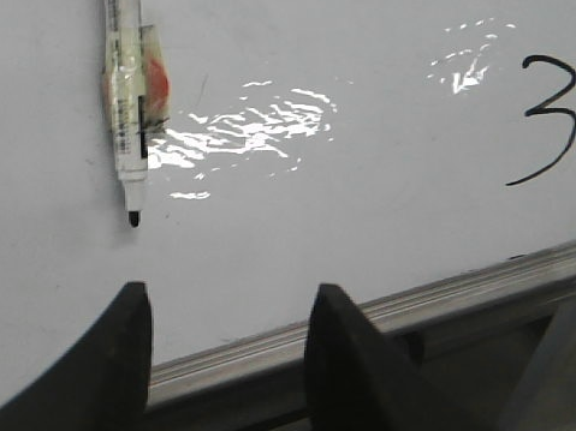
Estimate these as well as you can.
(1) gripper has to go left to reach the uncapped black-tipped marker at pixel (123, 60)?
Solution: Yes.
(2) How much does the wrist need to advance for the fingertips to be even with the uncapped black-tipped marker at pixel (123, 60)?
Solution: Around 149 mm.
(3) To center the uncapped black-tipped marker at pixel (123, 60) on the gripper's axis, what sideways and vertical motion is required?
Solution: 42 mm left and 23 mm up.
